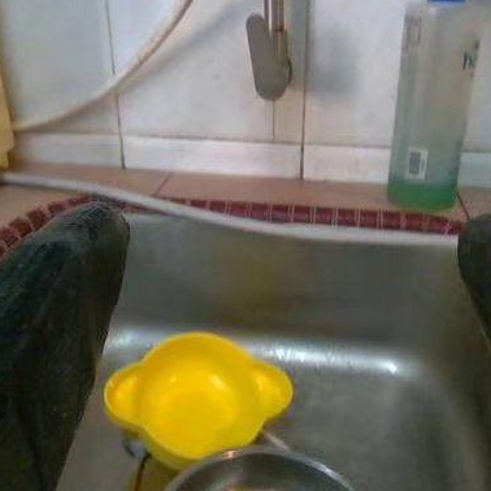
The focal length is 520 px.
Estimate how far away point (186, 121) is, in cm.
52.5
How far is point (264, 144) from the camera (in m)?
0.52
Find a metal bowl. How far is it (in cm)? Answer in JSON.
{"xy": [264, 479], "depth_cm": 35.8}
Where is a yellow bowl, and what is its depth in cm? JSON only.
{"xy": [198, 399], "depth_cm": 43.6}
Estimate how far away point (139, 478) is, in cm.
39.4
